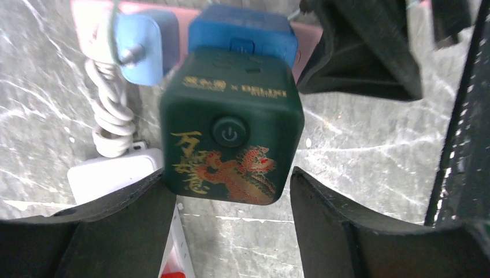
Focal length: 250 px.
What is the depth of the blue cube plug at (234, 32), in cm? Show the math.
Actual size ≈ 5.6 cm
Endpoints: (190, 26), (297, 42)
Size in the image = sqrt((297 - 190)^2 + (42 - 26)^2) = 108 px
Distance = focal length * actual size / size in the image = 250 * 5.6 / 108 = 13.0 cm
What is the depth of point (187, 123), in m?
0.096
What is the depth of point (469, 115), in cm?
23.6
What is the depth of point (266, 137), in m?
0.098
